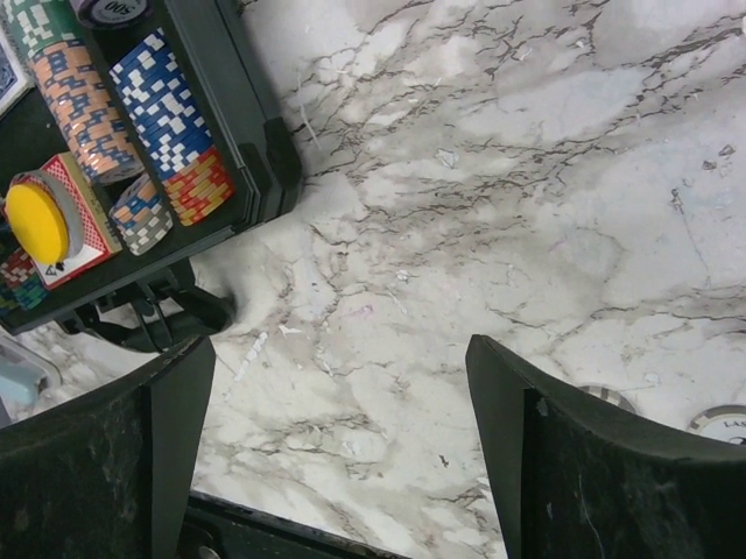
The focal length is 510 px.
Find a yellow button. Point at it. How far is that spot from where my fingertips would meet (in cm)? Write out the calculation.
Where the fingertips would meet: pixel (341, 346), depth ≈ 14.9 cm
Yellow button: pixel (35, 218), depth ≈ 29.8 cm
Ahead = object depth - fingertip depth = 29.8 - 14.9 = 14.9 cm
Right of the fingertips ≈ -18.7 cm
Down from the fingertips ≈ -5.7 cm
Distance = √(ahead² + right² + down²) = √(14.9² + (-18.7)² + (-5.7)²) = 24.6 cm
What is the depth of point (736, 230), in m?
0.20
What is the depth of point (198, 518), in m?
0.48
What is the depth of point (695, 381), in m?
0.23
